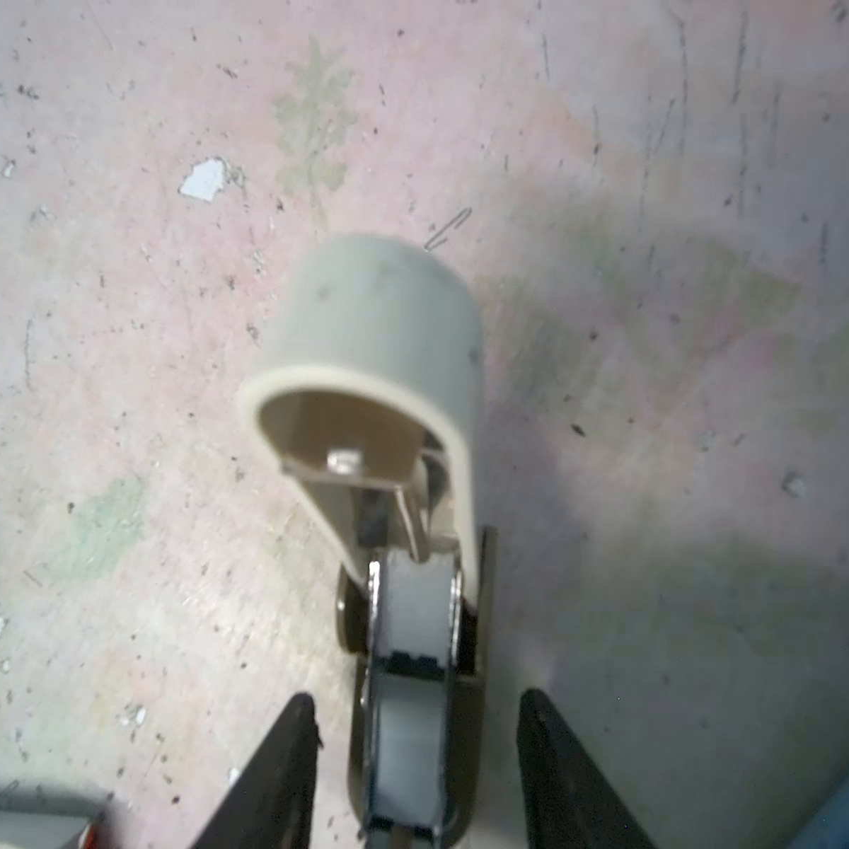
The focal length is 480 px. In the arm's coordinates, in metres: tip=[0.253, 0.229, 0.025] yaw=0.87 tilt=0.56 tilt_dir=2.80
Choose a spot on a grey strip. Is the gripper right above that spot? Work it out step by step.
Grey strip: at (407, 741)
Spot straight below the gripper: (404, 718)
Offset right in the picture ≈ 0.001 m
Offset up in the picture ≈ -0.002 m
Picture right, in the arm's axes = (cos(yaw), sin(yaw)) = (cos(0.87), sin(0.87)) = (0.645, 0.764)
Picture up, in the arm's axes = (-sin(yaw), cos(yaw)) = (-0.764, 0.645)
Move = offset right * picture right + offset up * picture up = 0.001 * (0.645, 0.764) + (-0.002) * (-0.764, 0.645) = (0.002, -0.001) m
Goal = tip + move = (0.253, 0.229) + (0.002, -0.001) = (0.255, 0.228) m
Length of the move = sqrt(0.002^2 + (-0.001)^2) = 0.002 m
Lined up (within 0.02 m)? 0.002 < 0.02, so yes
